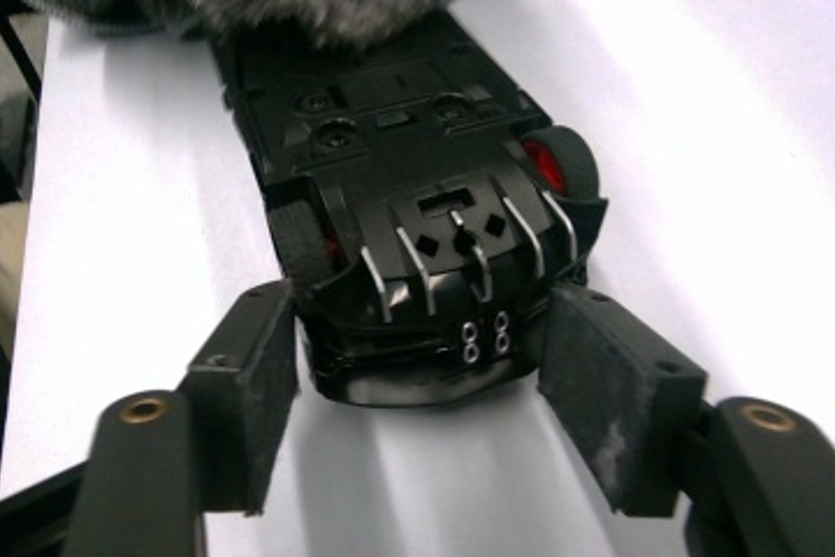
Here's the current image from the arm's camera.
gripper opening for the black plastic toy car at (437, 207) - 6.4 cm.
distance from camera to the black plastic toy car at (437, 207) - 9.4 cm.
